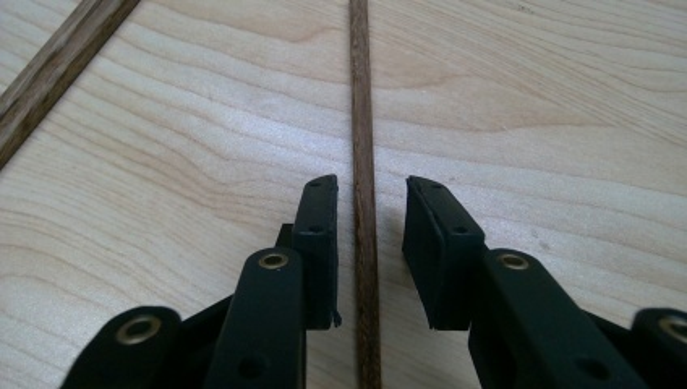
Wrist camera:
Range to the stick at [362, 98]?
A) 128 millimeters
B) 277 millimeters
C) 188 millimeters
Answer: A)
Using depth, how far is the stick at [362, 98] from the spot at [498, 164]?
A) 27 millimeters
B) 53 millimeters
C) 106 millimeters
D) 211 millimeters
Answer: B)
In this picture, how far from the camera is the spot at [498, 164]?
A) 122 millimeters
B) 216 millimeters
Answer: A)
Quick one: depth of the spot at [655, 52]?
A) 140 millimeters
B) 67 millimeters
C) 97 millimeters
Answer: A)
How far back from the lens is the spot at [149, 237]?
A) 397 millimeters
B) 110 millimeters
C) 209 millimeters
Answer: B)
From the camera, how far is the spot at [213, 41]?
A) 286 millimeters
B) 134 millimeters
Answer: B)
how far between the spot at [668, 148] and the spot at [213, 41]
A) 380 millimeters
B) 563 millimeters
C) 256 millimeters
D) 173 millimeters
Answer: D)
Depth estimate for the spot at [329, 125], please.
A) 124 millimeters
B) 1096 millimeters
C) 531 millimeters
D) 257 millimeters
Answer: A)
